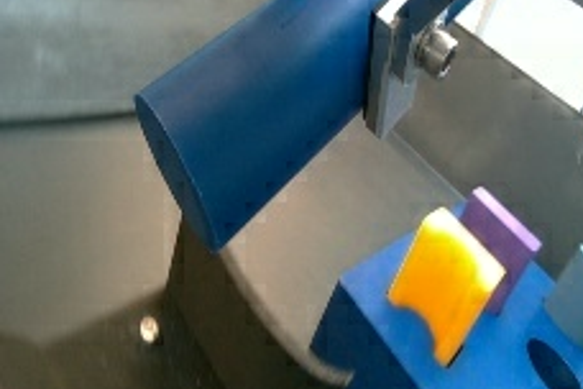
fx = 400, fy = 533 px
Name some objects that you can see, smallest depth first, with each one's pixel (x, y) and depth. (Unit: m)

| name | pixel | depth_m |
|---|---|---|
| yellow plastic piece | [446, 275] | 0.249 |
| purple plastic piece | [502, 234] | 0.291 |

